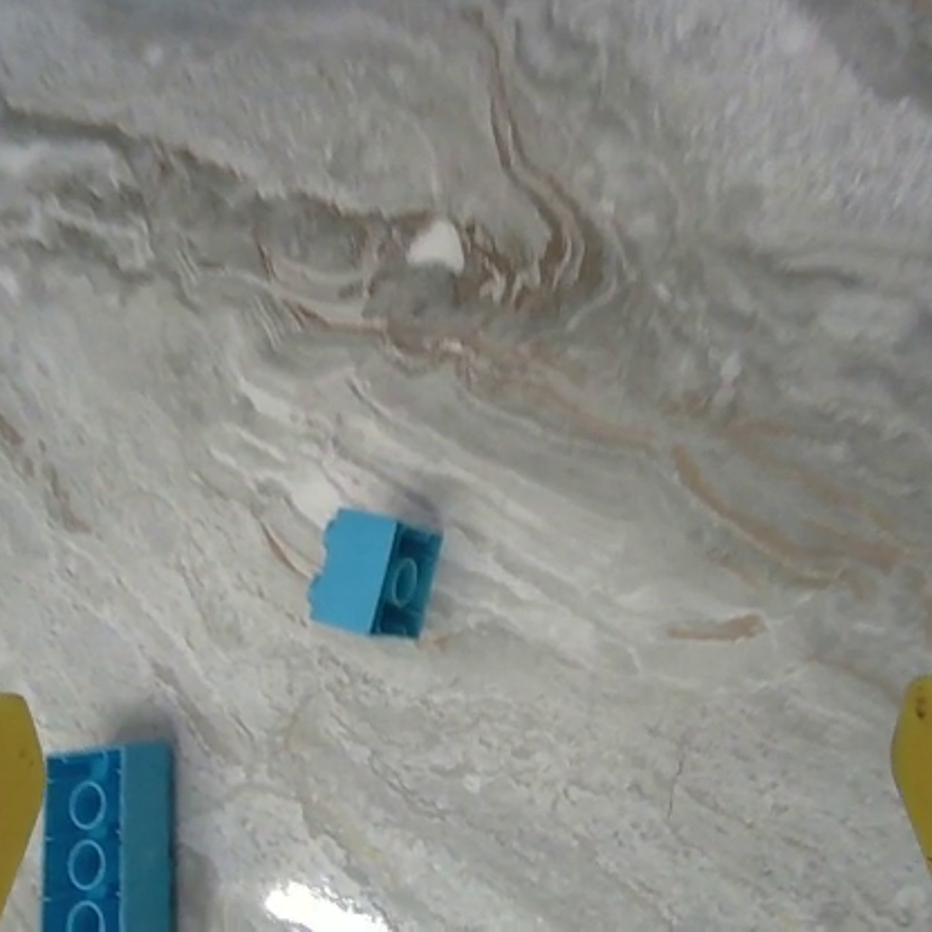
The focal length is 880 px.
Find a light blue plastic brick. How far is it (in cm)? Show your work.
Pixel: (108, 796)
Endpoints: (45, 836), (171, 836)
Apparent span = 171 − 45 = 126 px
True span ≈ 3.7 cm
Depth = focal length × true span / apparent span = 880 × 3.7 / 126 = 25.8 cm
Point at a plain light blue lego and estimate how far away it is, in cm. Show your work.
Pixel: (373, 585)
Endpoints: (359, 633), (388, 518)
Apparent span = √((388 − 359)² + (633 − 518)²) = 119 px
True span ≈ 3.1 cm
Depth = focal length × true span / apparent span = 880 × 3.1 / 119 = 22.9 cm
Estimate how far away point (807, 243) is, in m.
0.246
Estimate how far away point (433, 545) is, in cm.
25.9
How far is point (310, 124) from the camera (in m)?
0.330
